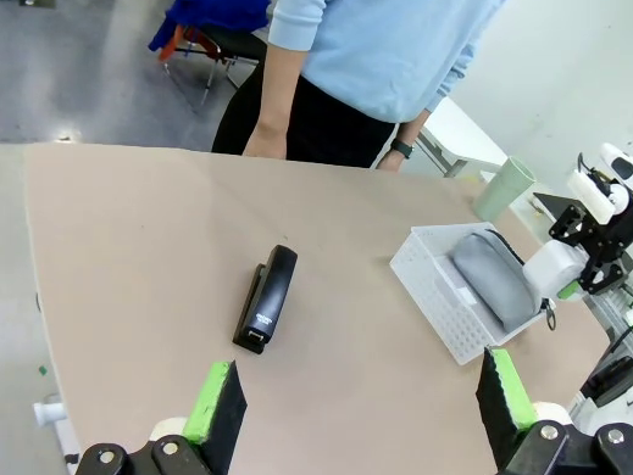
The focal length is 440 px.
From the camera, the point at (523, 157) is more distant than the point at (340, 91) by 234 centimeters.
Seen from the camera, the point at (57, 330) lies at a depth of 34 centimeters.
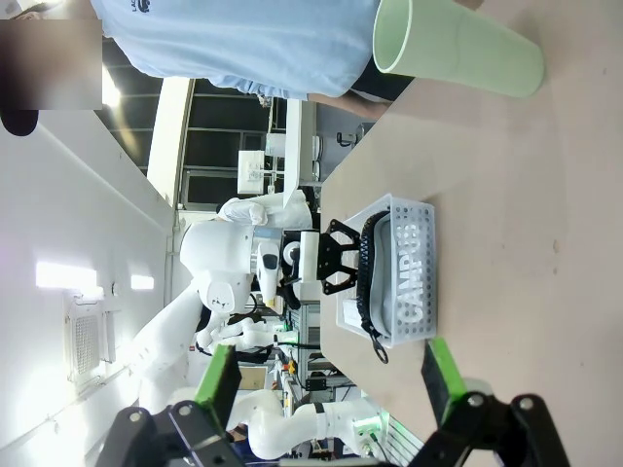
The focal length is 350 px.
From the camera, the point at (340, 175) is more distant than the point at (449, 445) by 92 centimeters.
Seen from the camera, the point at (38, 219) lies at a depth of 202 centimeters.
